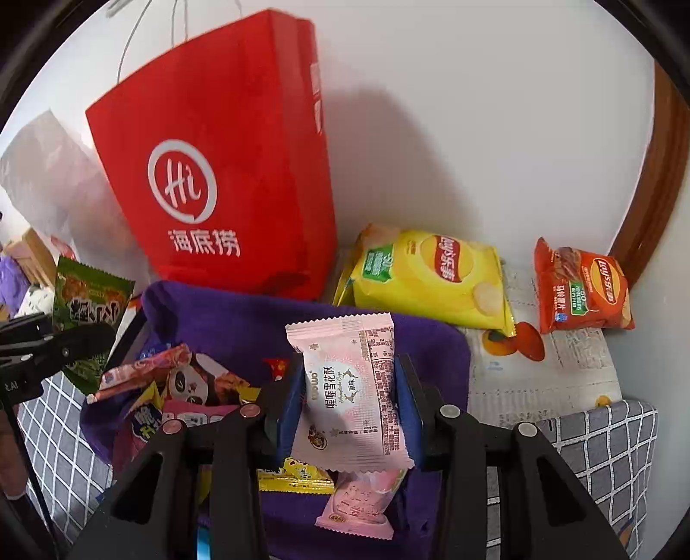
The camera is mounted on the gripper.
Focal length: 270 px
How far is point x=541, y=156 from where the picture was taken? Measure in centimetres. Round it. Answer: 23 cm
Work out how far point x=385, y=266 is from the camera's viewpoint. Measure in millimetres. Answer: 255 mm
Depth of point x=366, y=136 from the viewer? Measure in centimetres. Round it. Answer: 26 cm
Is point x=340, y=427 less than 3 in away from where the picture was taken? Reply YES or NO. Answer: NO
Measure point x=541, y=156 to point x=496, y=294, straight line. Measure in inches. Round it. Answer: 7 in
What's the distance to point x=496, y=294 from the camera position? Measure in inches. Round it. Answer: 10 in
